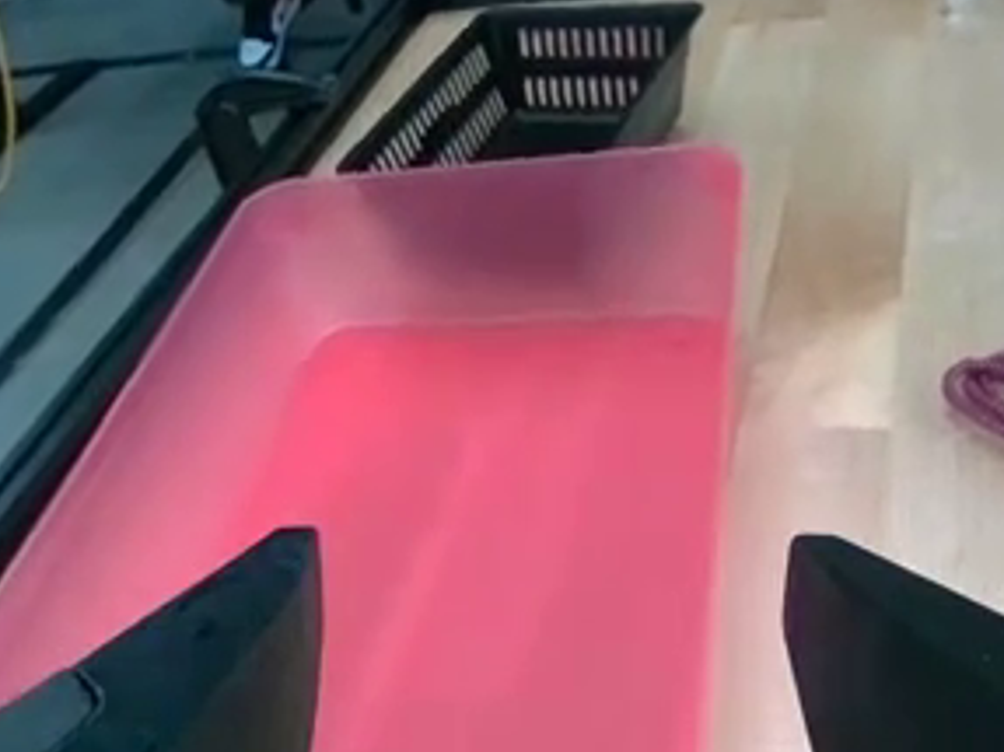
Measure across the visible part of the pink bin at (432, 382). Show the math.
Physical size ≈ 19.5 cm
Edge pixels: (56, 499), (716, 551)
Size in pixels = √((716 − 56)² + (551 − 499)²) = 662 px
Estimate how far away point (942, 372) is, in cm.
37.6
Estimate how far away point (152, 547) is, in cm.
35.7
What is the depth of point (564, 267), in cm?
43.1
